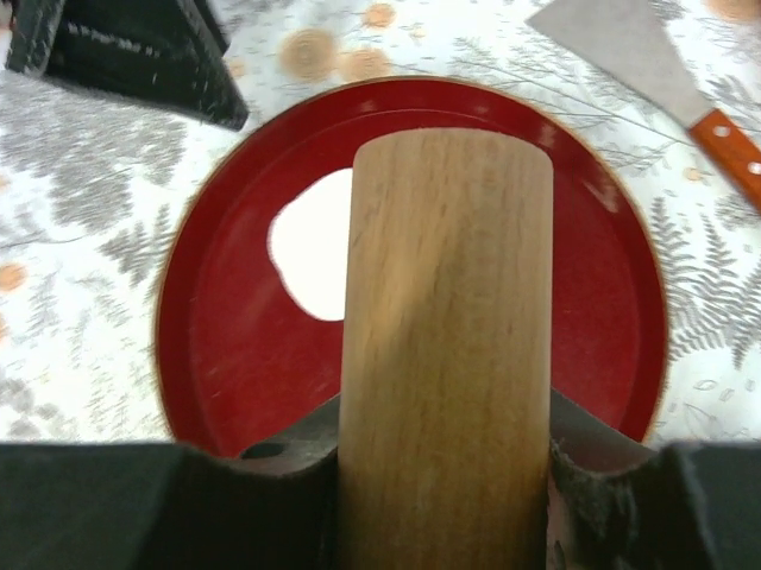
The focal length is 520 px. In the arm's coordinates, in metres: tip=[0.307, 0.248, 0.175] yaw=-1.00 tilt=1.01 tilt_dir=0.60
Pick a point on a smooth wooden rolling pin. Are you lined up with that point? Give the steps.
Smooth wooden rolling pin: pixel (450, 264)
Spot straight below the gripper: (450, 353)
Error right in the picture ≈ 0.004 m
Error up in the picture ≈ 0.013 m
Picture right, in the arm's axes = (cos(yaw), sin(yaw)) = (cos(-1.00), sin(-1.00)) = (0.540, -0.841)
Picture up, in the arm's axes = (-sin(yaw), cos(yaw)) = (0.841, 0.540)
Move = error right · picture right + error up · picture up = 0.004 · (0.540, -0.841) + 0.013 · (0.841, 0.540) = (0.013, 0.004) m
New position = tip + move = (0.307, 0.248) + (0.013, 0.004) = (0.320, 0.252) m
Length of the move = √(0.013² + 0.004²) = 0.014 m
Lined up (within 0.02 m)? 0.014 < 0.02, so yes
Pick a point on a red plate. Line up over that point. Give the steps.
Red plate: pixel (246, 355)
Spot straight below the gripper: (450, 353)
Error right in the picture ≈ -0.140 m
Error up in the picture ≈ 0.002 m
Picture right, in the arm's axes = (cos(yaw), sin(yaw)) = (cos(-1.00), sin(-1.00)) = (0.540, -0.841)
Picture up, in the arm's axes = (-sin(yaw), cos(yaw)) = (0.841, 0.540)
Move = error right · picture right + error up · picture up = -0.140 · (0.540, -0.841) + 0.002 · (0.841, 0.540) = (-0.074, 0.119) m
New position = tip + move = (0.307, 0.248) + (-0.074, 0.119) = (0.233, 0.367) m
Length of the move = √((-0.074)² + 0.119²) = 0.140 m
Already lined up (within 0.02 m)? 0.140 ≥ 0.02, so no
